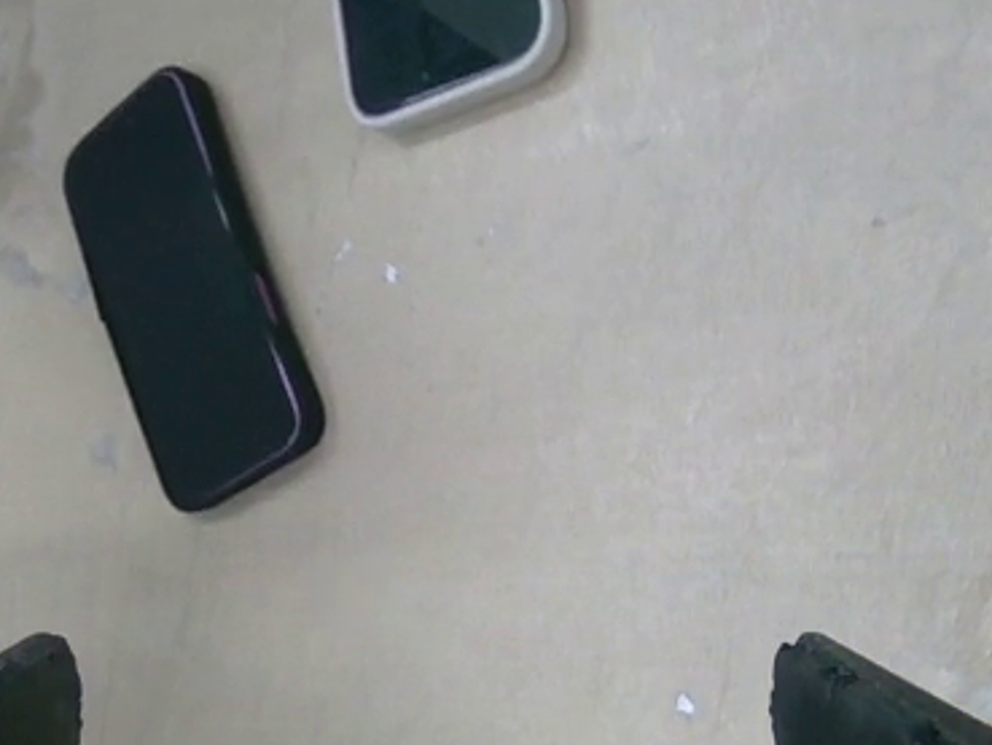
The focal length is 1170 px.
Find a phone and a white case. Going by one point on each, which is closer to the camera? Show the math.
Phone: pixel (159, 213), depth ≈ 41.8 cm
White case: pixel (485, 90), depth ≈ 34.5 cm
Compare the depths: 34.5 < 41.8
Answer: white case
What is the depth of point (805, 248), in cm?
30.5
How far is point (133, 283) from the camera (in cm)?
42.9
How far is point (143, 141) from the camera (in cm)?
42.0
